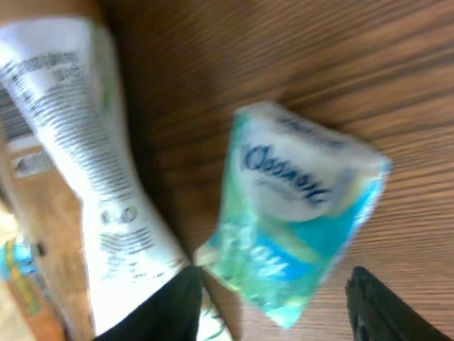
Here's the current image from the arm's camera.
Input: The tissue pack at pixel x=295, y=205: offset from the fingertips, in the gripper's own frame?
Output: right 0.3 in, then up 0.8 in, then forward 0.4 in
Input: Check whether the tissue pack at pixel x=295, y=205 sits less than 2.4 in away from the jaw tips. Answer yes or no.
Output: yes
